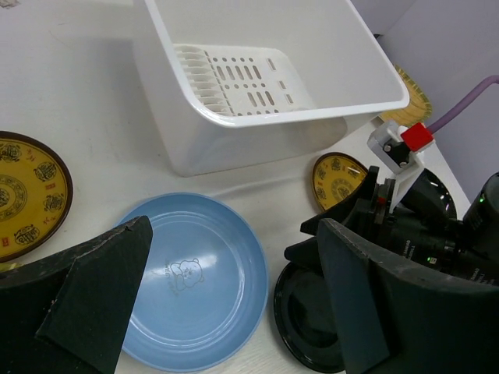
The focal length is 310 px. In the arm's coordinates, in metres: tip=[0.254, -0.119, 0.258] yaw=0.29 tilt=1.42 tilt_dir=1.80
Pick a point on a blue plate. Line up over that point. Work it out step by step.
Blue plate: at (201, 300)
Where the gripper would land: (150, 302)
Offset right in the picture ≈ 0.060 m
Offset up in the picture ≈ 0.007 m
Picture right, in the arm's axes = (cos(yaw), sin(yaw)) = (cos(0.29), sin(0.29)) = (0.958, 0.286)
Picture up, in the arm's axes = (-sin(yaw), cos(yaw)) = (-0.286, 0.958)
Move = offset right * picture right + offset up * picture up = 0.060 * (0.958, 0.286) + 0.007 * (-0.286, 0.958) = (0.055, 0.024) m
Goal = tip + move = (0.254, -0.119) + (0.055, 0.024) = (0.309, -0.095) m
Distance to move = sqrt(0.055^2 + 0.024^2) = 0.060 m
Lined up before the move (within 0.02 m)? 0.060 >= 0.02, so no
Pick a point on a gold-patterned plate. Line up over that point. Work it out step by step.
Gold-patterned plate: at (35, 178)
Where the gripper would land: (150, 302)
Offset right in the picture ≈ -0.148 m
Offset up in the picture ≈ 0.120 m
Picture right, in the arm's axes = (cos(yaw), sin(yaw)) = (cos(0.29), sin(0.29)) = (0.958, 0.286)
Picture up, in the arm's axes = (-sin(yaw), cos(yaw)) = (-0.286, 0.958)
Move = offset right * picture right + offset up * picture up = -0.148 * (0.958, 0.286) + 0.120 * (-0.286, 0.958) = (-0.176, 0.073) m
Goal = tip + move = (0.254, -0.119) + (-0.176, 0.073) = (0.078, -0.046) m
Distance to move = sqrt((-0.176)^2 + 0.073^2) = 0.191 m
Lined up before the move (within 0.02 m)? 0.191 >= 0.02, so no
